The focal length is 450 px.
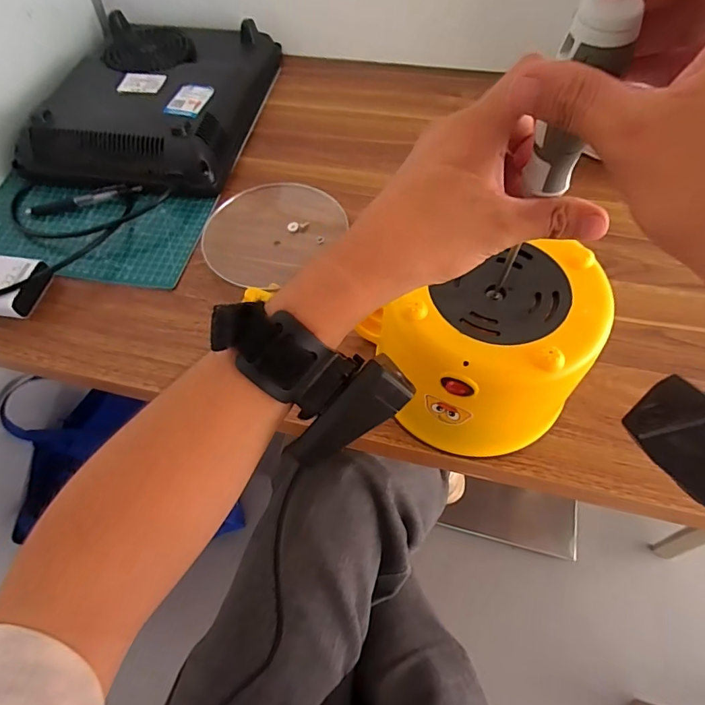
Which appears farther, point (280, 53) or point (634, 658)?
point (634, 658)

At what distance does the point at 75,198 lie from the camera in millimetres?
549

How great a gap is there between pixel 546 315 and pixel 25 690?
13.23 inches

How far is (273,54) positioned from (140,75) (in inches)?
8.34

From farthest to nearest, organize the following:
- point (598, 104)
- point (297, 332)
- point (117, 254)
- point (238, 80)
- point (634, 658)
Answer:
1. point (634, 658)
2. point (238, 80)
3. point (117, 254)
4. point (297, 332)
5. point (598, 104)

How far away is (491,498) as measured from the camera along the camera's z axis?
105.6cm

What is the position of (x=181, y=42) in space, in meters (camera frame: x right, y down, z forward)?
(-0.249, -0.450, 0.646)

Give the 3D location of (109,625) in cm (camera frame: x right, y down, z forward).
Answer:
(-11.2, 12.6, 20.6)

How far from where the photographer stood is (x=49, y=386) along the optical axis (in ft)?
2.290

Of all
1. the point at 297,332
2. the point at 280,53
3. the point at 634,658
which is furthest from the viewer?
the point at 634,658

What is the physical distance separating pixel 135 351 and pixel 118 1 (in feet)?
2.057

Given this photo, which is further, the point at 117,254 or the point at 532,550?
the point at 532,550

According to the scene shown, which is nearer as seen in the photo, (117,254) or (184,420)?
(184,420)

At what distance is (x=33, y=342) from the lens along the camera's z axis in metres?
0.455

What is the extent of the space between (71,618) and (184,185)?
1.515 ft

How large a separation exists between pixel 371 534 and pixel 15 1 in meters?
0.804

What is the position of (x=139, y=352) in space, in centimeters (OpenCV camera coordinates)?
(-22.0, 0.0, 46.0)

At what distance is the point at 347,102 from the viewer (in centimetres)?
66.7

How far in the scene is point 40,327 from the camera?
463mm

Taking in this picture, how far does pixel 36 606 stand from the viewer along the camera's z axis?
202 mm

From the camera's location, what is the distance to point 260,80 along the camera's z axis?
2.179 feet

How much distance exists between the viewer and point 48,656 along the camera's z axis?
7.53 inches
